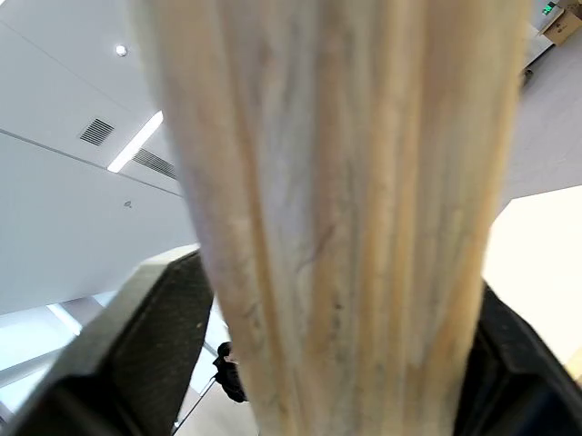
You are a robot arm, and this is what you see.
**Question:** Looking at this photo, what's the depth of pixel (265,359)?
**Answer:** The depth is 6.5 cm.

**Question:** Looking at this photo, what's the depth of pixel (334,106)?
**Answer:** The depth is 3.9 cm.

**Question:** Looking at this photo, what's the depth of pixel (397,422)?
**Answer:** The depth is 6.4 cm.

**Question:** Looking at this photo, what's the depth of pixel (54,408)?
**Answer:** The depth is 4.3 cm.

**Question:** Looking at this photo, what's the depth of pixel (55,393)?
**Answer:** The depth is 4.3 cm.

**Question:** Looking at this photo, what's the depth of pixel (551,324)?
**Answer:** The depth is 38.2 cm.

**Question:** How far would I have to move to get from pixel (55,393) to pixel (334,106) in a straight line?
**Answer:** Estimated: 6.2 cm.

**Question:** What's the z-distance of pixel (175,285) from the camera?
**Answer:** It's roughly 6.8 cm from the lens.

